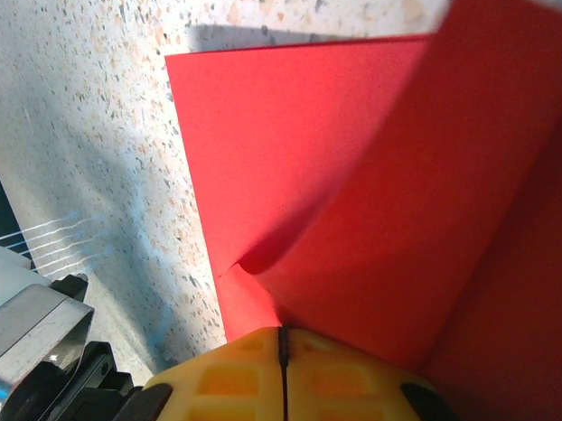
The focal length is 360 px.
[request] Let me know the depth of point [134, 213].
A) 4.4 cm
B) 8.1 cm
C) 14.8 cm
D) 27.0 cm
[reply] C) 14.8 cm
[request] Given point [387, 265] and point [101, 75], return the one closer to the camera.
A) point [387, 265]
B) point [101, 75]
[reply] A) point [387, 265]
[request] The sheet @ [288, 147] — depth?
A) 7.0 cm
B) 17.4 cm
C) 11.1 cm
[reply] A) 7.0 cm
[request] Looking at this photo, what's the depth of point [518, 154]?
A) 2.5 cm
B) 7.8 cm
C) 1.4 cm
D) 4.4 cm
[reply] D) 4.4 cm
